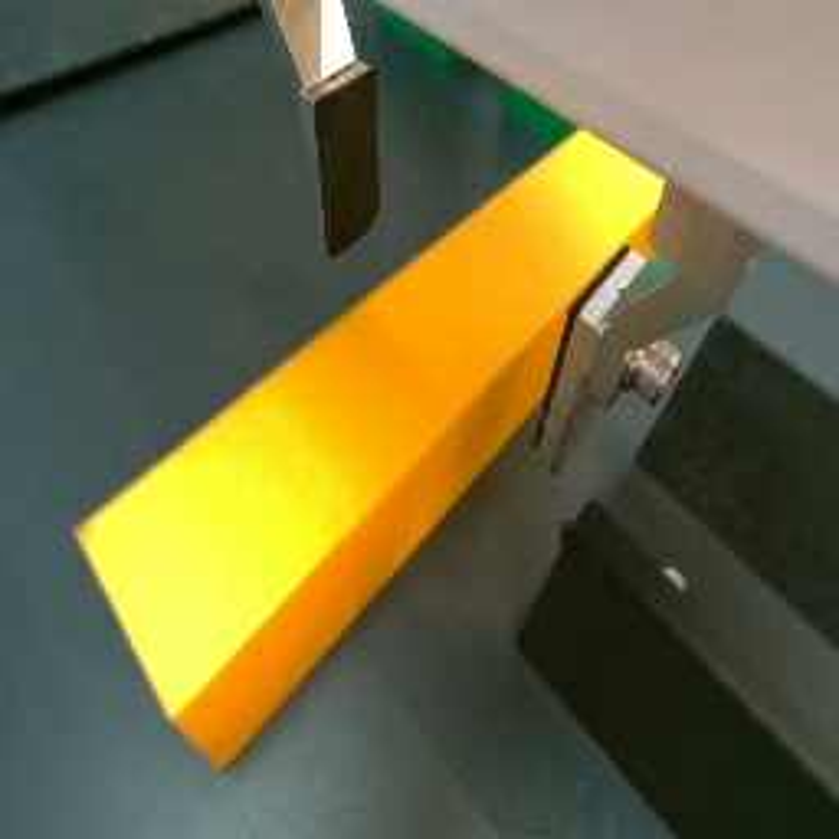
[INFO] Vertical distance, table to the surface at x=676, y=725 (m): 0.031
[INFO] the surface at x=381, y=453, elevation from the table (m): 0.037
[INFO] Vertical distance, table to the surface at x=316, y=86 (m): 0.069
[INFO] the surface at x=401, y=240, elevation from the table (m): 0.000
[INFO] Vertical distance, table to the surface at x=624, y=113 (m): 0.101
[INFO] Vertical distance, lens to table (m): 0.131
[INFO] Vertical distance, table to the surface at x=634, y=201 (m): 0.034
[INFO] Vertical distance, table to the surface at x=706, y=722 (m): 0.038
